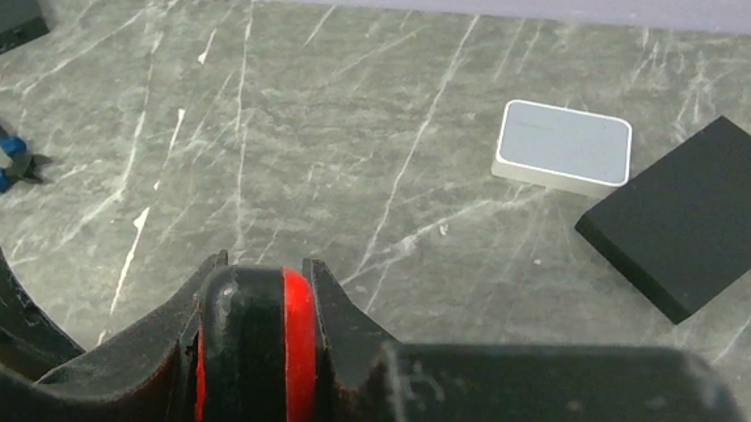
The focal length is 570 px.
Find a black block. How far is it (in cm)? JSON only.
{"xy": [716, 205], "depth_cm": 43.1}
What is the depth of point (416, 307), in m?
0.443
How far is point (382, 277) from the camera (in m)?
0.457
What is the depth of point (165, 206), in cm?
51.2
